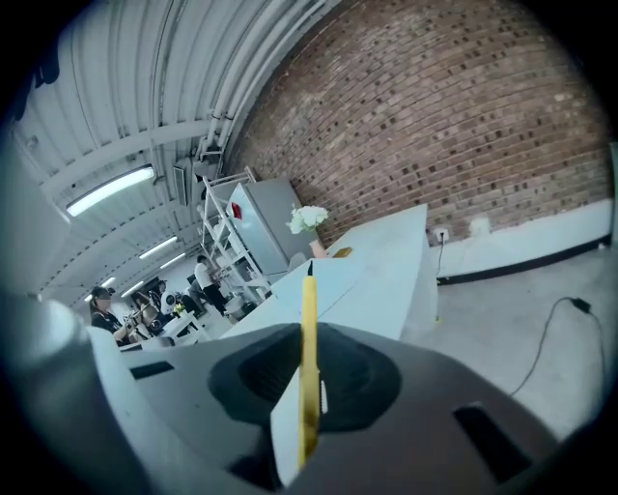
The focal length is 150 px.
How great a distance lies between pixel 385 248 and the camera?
1.763ft

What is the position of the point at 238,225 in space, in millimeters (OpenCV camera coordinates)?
(-762, -252, 1427)

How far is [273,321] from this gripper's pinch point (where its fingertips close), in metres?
0.424

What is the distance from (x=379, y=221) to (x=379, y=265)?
61.6 cm

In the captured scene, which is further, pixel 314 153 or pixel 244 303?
pixel 244 303

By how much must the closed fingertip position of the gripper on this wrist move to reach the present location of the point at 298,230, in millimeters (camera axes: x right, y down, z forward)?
(-43, -135, 508)

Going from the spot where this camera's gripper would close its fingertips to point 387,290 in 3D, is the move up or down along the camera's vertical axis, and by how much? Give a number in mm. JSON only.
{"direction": "down", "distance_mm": 48}

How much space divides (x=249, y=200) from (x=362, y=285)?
1085 mm

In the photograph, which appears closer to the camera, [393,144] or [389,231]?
[389,231]

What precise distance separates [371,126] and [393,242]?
90.9cm

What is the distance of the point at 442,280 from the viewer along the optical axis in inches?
37.55

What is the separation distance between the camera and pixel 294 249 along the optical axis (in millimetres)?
1311

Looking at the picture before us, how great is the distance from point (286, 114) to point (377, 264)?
1602mm

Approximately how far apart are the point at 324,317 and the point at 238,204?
1.264 metres

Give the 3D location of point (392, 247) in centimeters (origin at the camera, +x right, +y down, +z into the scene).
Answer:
(31.3, -0.7, 51.5)

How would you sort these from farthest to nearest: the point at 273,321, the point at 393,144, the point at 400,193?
the point at 400,193 > the point at 393,144 > the point at 273,321

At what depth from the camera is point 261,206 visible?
1175 mm

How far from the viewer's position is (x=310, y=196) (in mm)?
1475

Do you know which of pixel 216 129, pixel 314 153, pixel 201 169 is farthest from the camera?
pixel 201 169

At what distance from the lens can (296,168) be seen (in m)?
1.396

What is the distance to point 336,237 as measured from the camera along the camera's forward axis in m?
1.528

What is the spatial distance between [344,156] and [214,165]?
2.159m

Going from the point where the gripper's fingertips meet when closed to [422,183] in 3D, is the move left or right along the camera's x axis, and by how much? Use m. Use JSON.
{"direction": "right", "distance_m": 0.790}

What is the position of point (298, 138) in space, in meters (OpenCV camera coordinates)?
(-0.114, -1.069, 1.203)

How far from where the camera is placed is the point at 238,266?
7.254 ft

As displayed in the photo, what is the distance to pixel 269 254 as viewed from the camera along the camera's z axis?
4.290ft

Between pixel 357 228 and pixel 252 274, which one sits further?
pixel 252 274
